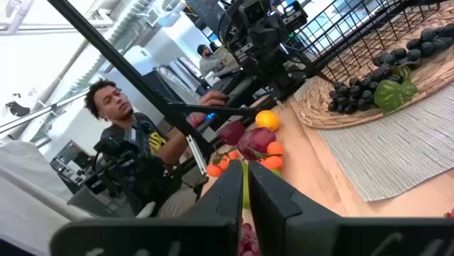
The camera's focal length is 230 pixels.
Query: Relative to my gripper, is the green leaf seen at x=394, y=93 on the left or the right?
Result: Right.
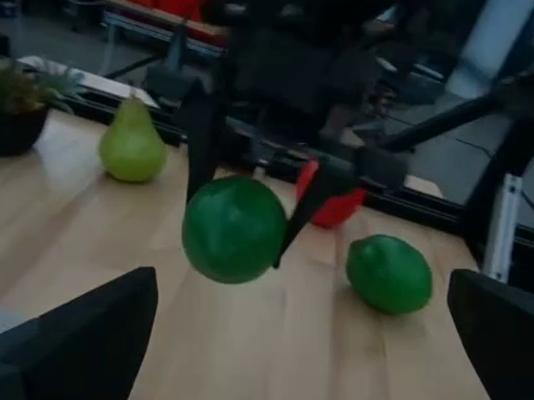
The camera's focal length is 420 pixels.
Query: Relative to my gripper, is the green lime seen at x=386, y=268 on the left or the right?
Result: Right.
